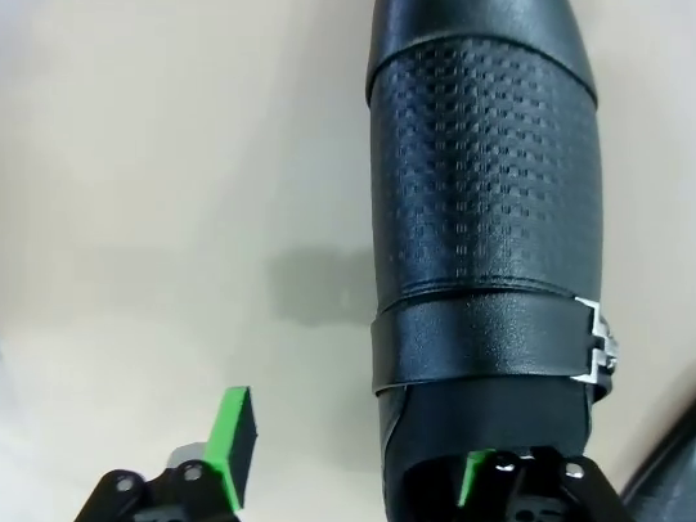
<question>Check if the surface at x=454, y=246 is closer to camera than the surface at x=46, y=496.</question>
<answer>yes</answer>
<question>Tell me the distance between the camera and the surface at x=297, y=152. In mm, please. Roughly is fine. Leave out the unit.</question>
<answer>187</answer>
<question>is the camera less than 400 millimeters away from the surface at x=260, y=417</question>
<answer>yes</answer>
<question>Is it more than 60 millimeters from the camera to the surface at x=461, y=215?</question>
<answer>yes</answer>
